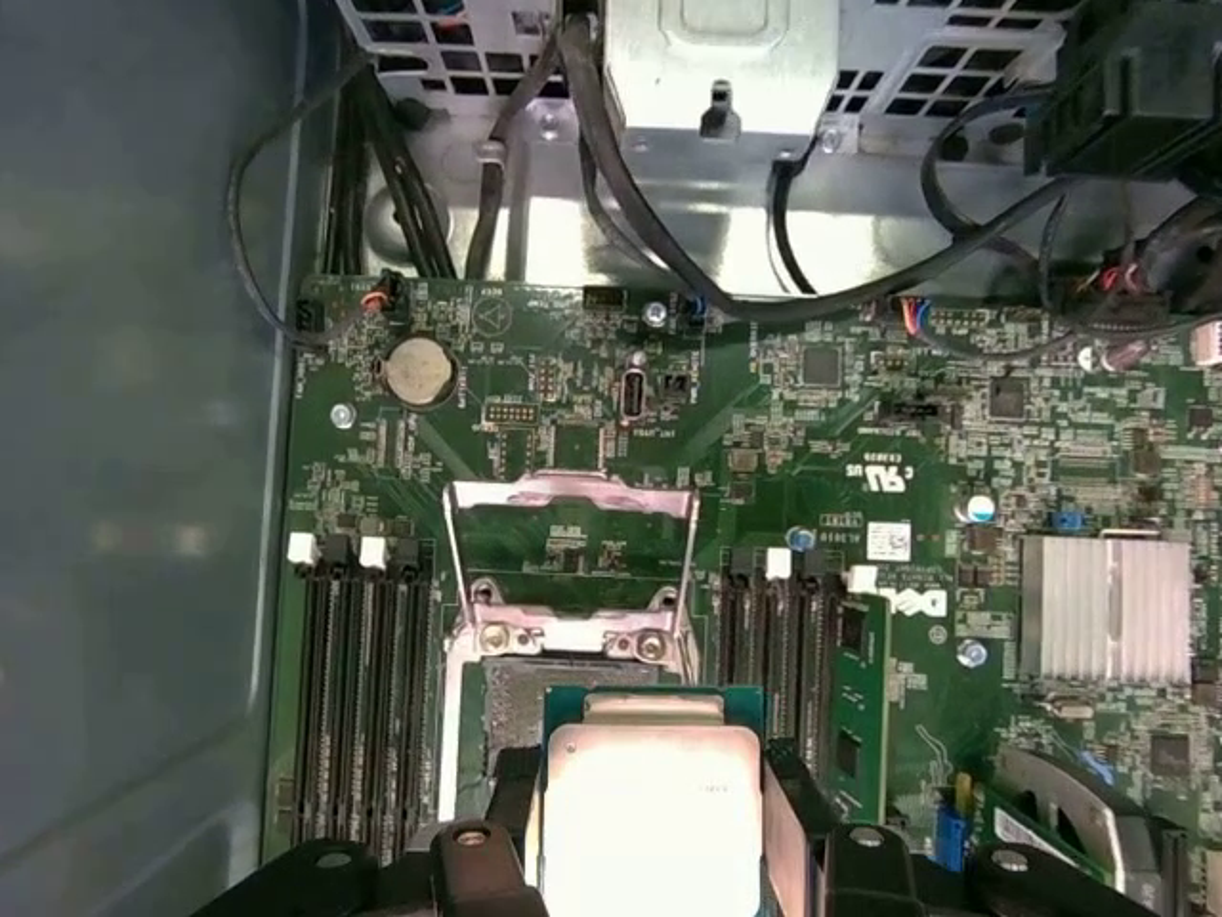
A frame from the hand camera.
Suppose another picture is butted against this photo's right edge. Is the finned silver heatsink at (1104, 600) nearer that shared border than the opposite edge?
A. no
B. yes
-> B
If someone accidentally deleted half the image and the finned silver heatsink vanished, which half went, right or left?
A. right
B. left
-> A
